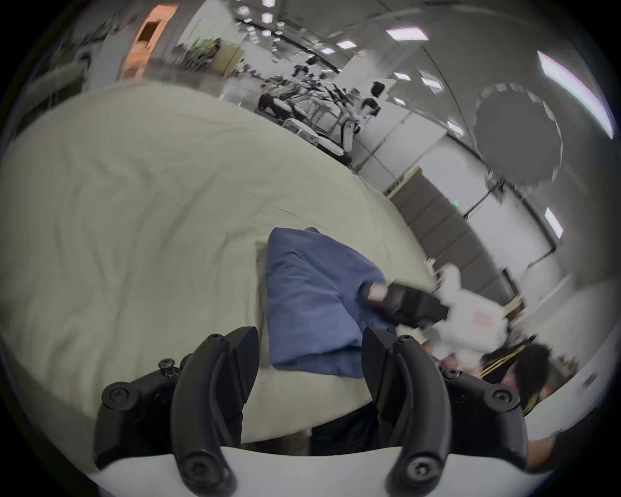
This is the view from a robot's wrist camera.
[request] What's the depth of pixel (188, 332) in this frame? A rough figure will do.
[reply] About 5 in.
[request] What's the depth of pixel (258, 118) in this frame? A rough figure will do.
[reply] About 29 in.
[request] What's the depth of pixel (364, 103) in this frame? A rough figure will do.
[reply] About 76 in.
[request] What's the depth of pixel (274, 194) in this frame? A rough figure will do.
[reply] About 15 in.
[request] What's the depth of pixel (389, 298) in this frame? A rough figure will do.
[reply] About 9 in.
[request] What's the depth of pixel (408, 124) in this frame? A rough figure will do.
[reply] About 102 in.
